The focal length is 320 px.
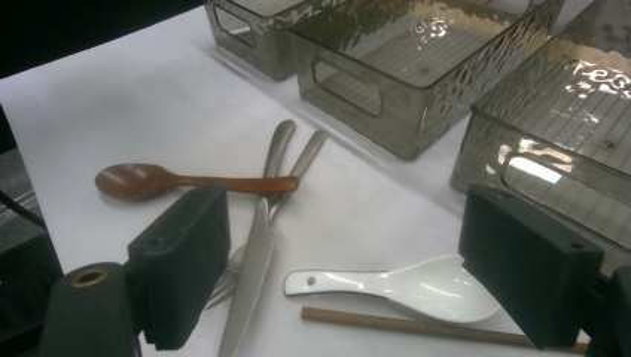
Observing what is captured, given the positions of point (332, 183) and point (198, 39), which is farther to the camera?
point (198, 39)

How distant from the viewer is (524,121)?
305 millimetres

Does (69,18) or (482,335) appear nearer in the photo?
(482,335)

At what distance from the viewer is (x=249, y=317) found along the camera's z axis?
0.629 ft

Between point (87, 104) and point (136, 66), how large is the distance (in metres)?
0.086

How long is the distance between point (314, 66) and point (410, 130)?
0.362ft

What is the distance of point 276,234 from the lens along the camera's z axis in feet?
0.815

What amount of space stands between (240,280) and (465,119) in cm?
25.2

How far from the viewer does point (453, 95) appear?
26.4cm

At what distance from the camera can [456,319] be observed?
18.4cm

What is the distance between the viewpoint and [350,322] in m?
0.197

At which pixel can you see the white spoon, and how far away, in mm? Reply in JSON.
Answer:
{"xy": [405, 284], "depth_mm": 204}

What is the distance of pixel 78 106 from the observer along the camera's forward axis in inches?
15.03

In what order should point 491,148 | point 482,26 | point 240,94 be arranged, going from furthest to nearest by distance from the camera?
point 482,26, point 240,94, point 491,148

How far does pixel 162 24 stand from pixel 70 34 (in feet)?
1.055

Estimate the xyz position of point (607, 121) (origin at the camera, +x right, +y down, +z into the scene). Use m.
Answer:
(0.271, -0.053, 0.297)

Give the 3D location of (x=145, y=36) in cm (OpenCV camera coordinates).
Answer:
(-25.6, -21.5, 48.5)

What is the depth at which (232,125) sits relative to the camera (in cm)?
33.6
